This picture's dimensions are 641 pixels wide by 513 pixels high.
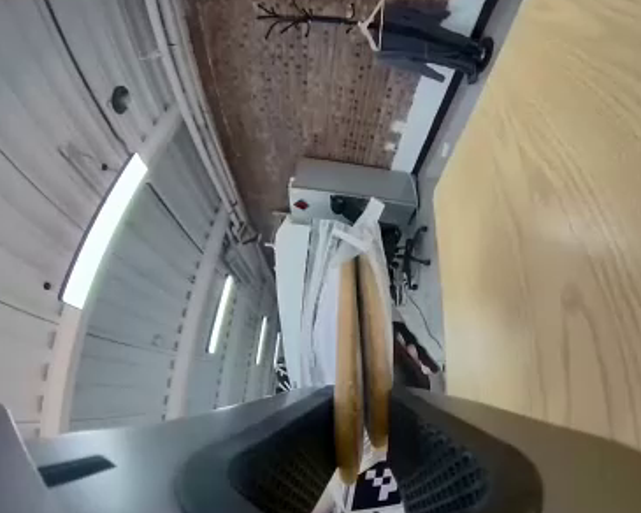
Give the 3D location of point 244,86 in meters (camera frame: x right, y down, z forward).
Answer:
(-0.823, -1.729, 2.482)

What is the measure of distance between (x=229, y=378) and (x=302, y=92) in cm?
483.2

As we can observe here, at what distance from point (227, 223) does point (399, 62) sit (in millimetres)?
3445

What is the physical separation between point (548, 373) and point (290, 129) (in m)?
3.205

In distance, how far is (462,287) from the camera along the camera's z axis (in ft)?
1.194

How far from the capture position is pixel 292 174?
358.5cm

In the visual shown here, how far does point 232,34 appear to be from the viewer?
6.520ft

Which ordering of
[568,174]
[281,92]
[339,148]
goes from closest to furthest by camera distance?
1. [568,174]
2. [281,92]
3. [339,148]

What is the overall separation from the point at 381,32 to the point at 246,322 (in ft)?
17.164

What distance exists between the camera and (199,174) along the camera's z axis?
352.4 centimetres

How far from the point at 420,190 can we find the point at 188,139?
2.925m

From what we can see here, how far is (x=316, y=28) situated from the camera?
1.867 metres

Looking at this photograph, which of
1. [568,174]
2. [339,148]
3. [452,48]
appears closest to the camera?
[568,174]

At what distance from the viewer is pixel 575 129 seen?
15.7cm

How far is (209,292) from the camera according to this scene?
4.147 m

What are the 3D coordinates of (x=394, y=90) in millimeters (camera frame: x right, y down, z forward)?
(667, -1620, 2260)

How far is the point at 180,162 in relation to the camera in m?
3.039

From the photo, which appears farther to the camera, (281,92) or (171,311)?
(171,311)

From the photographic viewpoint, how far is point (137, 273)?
2.564 metres

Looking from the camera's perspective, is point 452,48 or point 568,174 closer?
point 568,174

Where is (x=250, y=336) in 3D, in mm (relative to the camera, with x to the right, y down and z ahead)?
(-1471, 1635, 5384)

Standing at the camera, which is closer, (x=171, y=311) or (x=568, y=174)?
(x=568, y=174)

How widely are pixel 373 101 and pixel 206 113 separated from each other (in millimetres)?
1793
